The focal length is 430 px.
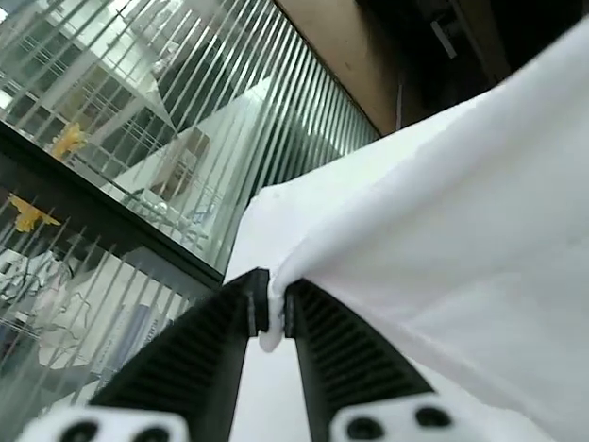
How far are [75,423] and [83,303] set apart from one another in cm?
68.8

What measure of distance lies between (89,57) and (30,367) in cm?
58.3

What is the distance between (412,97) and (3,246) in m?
1.808

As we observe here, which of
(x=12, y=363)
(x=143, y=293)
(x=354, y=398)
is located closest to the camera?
(x=354, y=398)

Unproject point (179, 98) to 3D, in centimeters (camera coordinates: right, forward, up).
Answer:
(-26.9, 100.3, 28.7)

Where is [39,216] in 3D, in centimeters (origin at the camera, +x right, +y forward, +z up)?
(-39.4, 66.1, 0.7)

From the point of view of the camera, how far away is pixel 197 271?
793 millimetres

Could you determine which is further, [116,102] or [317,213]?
[116,102]

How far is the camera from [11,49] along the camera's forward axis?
2.375 ft

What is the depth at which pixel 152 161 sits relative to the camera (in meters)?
0.892

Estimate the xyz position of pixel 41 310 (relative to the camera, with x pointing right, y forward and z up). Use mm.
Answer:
(-377, 638, -133)

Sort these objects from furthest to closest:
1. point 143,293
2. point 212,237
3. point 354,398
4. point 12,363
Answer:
point 212,237 > point 143,293 > point 12,363 > point 354,398

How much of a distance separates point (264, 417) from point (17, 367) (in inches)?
14.64

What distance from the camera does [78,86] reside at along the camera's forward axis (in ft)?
2.652

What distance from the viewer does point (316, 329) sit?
10.5 cm

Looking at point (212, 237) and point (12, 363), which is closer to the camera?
point (12, 363)

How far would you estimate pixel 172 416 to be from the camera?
7.5 centimetres

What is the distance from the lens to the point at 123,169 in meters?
0.828

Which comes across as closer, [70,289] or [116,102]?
[70,289]

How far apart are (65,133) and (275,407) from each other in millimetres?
596

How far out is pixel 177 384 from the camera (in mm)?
87

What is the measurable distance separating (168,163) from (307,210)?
0.387 meters

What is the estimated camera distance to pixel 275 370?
514mm
